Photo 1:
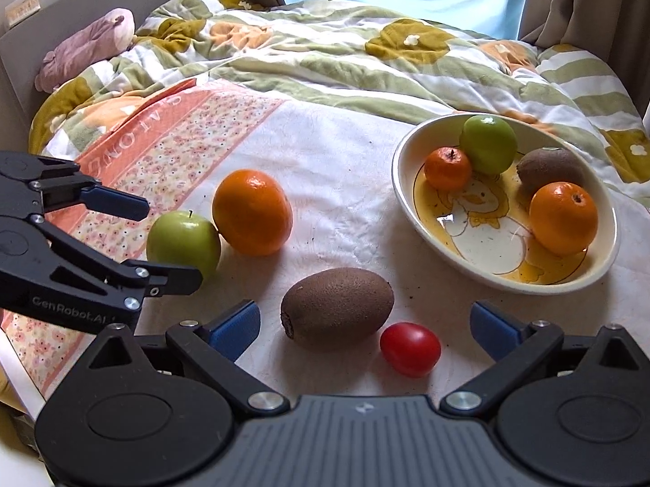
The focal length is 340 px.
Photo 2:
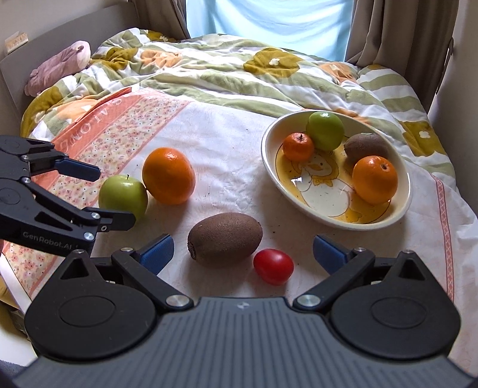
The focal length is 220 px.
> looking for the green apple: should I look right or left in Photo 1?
Right.
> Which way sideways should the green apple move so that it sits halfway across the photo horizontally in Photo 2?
Left.
